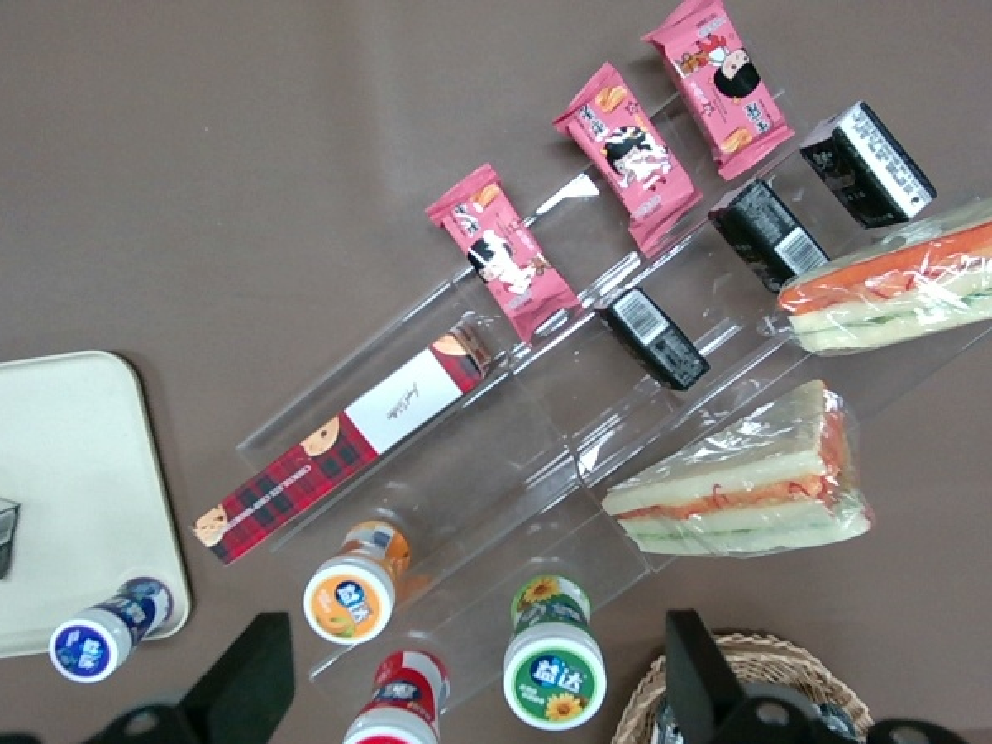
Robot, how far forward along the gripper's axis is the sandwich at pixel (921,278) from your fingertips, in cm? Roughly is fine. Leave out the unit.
18

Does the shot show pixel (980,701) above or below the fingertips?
below

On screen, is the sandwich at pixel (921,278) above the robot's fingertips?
yes

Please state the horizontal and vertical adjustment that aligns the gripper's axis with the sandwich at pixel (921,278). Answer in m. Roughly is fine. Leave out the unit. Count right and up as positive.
0.21, 0.09

